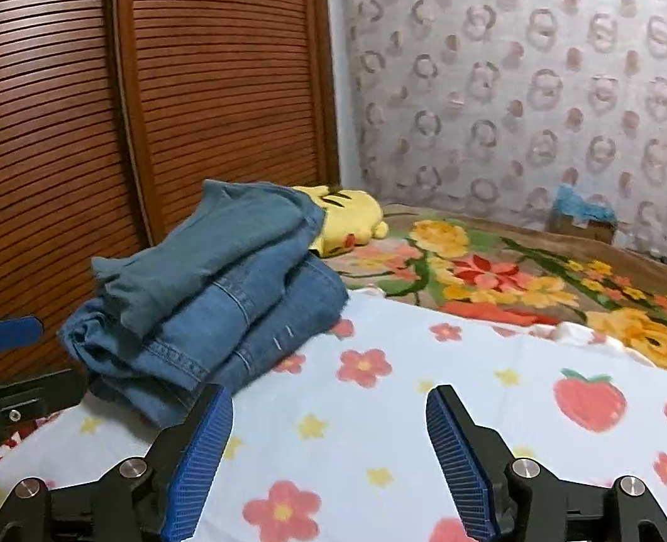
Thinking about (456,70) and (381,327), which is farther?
(456,70)

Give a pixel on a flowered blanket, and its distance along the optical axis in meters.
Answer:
(521, 279), 0.991 meters

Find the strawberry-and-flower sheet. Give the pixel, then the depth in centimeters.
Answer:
(395, 430), 27.2 centimeters

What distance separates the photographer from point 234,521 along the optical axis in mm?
206

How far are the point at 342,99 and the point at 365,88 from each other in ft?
0.495

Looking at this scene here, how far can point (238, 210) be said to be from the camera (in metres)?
0.374

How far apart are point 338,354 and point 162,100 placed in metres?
0.722

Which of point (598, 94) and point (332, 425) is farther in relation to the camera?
point (598, 94)

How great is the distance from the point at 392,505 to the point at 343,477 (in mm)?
40

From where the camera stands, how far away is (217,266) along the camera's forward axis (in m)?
0.323

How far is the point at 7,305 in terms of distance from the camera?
0.567m

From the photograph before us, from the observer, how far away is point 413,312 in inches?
16.06

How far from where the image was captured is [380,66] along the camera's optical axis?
6.263ft

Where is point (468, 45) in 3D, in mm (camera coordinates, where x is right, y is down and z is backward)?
(659, -1119, -1621)

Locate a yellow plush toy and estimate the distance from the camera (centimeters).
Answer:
[351, 216], 113.9 centimeters

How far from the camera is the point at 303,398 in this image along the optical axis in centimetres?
30.6

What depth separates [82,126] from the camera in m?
0.639

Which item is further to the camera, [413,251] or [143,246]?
[413,251]

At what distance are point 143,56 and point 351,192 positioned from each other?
776 mm

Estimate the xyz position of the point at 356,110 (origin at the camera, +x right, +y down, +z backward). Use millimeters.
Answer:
(129, -914, -2109)
